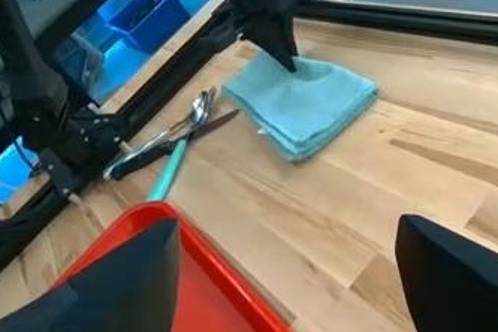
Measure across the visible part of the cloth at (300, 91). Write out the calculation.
Physical span ≈ 11.4 cm
Edges: (261, 128), (330, 64)
Span in pixels = √((330 - 261)² + (128 - 64)²) = 94 px
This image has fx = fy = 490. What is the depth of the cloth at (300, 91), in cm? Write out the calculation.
Distance from the camera = focal length × physical span / span in pixels = 490 × 11.4 / 94 = 59.4 cm
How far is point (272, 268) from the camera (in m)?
0.447
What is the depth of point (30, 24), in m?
1.085
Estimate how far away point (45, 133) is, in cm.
69.3
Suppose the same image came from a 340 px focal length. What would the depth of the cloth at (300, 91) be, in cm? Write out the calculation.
Distance from the camera = focal length × physical span / span in pixels = 340 × 11.4 / 94 = 41.2 cm
